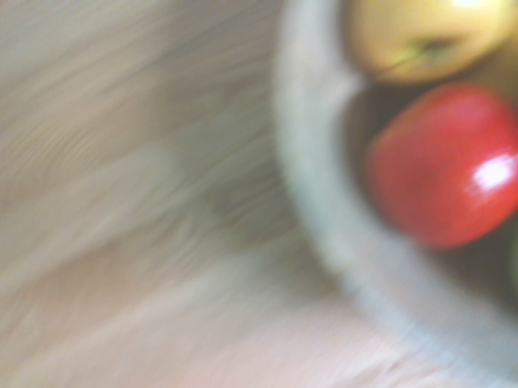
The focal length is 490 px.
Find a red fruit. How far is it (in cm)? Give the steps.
Position in the image: (441, 166)
Opposite edges: (404, 110), (501, 222)
Size in pixels = √((501 − 404)² + (222 − 110)²) = 148 px
True size ≈ 7.3 cm
Depth = focal length × true size ÷ size in pixels = 490 × 7.3 ÷ 148 = 24.2 cm
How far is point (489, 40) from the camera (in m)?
0.251
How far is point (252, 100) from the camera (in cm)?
36.7
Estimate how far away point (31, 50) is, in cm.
39.7
